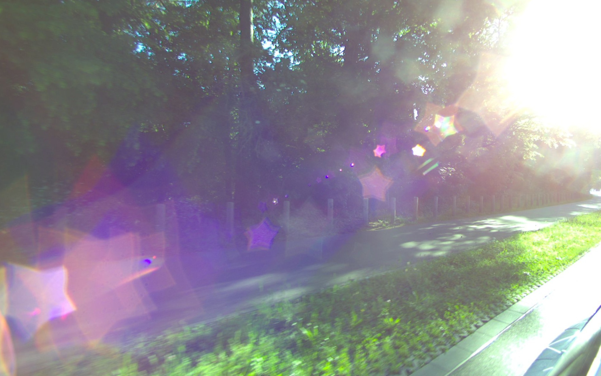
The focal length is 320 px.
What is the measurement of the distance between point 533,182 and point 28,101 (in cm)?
3725

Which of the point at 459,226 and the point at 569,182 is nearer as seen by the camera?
the point at 459,226

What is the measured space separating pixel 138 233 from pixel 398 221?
28.1 feet

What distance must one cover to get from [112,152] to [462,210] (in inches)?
596

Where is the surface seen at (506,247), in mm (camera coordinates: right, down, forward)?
(4743, 1309, 7500)

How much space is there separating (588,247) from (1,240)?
12901mm

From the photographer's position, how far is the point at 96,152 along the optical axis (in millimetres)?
6501

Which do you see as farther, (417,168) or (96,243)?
(417,168)

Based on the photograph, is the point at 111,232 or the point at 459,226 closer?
the point at 111,232

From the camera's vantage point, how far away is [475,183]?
24040 mm

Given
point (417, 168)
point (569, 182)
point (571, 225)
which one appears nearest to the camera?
point (571, 225)

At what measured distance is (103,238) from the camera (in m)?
6.67

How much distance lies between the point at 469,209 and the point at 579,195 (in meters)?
32.4

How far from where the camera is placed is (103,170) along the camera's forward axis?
37.5 ft

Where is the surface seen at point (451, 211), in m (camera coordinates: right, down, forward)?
(7.15, 1.06, 15.44)

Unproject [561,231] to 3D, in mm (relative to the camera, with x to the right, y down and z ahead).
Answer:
(8109, 1295, 10181)

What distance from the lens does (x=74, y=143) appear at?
17.0ft

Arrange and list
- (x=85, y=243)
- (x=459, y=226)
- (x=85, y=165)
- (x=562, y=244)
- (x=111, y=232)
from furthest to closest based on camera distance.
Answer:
(x=459, y=226) > (x=85, y=165) > (x=562, y=244) > (x=111, y=232) > (x=85, y=243)

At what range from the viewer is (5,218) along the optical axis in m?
5.70

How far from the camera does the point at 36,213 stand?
5757 mm

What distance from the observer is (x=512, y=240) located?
820cm

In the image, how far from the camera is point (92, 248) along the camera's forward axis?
5.93 meters

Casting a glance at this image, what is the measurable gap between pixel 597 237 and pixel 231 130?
37.1 feet
